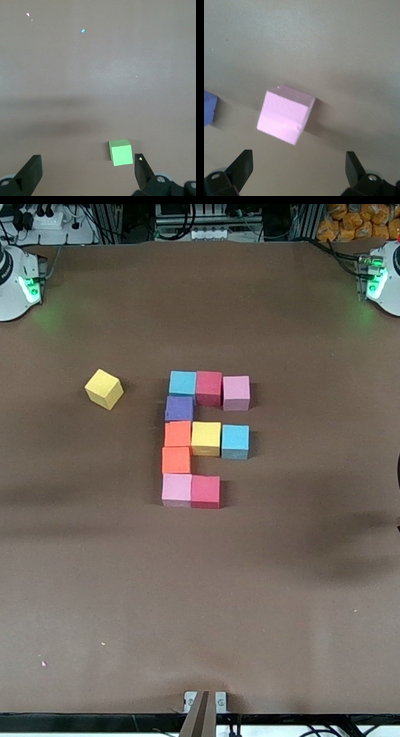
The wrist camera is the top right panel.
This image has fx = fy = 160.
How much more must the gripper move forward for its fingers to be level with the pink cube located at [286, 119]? 5.2 cm
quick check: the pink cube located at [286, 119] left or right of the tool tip left
